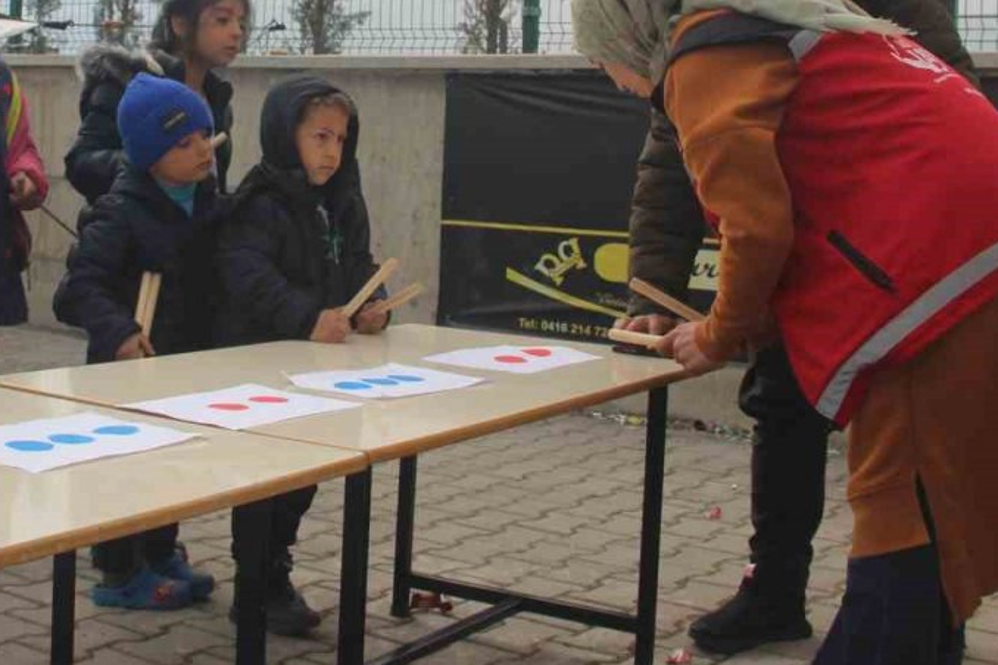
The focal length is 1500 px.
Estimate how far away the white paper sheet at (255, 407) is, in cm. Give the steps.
Edge pixels: (128, 409), (355, 403)
Real size ≈ 37.4 cm
Apparent size = √((355 − 128)² + (409 − 403)²) = 227 px
Depth = focal length × real size ÷ apparent size = 1500 × 37.4 ÷ 227 = 247.1 cm
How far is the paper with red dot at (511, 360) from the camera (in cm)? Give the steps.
Edge pixels: (425, 360), (596, 356)
Real size ≈ 36.7 cm
Apparent size = √((596 − 425)² + (360 − 356)²) = 171 px
Depth = focal length × real size ÷ apparent size = 1500 × 36.7 ÷ 171 = 321.9 cm
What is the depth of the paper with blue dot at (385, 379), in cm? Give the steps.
Edge pixels: (289, 380), (480, 379)
Real size ≈ 35.9 cm
Apparent size = √((480 − 289)² + (380 − 379)²) = 191 px
Depth = focal length × real size ÷ apparent size = 1500 × 35.9 ÷ 191 = 281.9 cm
